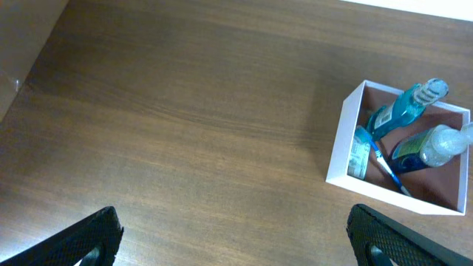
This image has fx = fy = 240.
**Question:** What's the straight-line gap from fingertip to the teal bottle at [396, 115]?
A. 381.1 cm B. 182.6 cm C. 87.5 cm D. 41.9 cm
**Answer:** D

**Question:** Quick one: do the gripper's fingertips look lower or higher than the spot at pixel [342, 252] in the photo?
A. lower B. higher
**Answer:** B

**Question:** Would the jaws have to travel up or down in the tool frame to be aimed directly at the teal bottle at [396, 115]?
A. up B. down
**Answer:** B

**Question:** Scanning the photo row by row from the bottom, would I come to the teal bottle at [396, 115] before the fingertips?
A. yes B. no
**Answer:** B

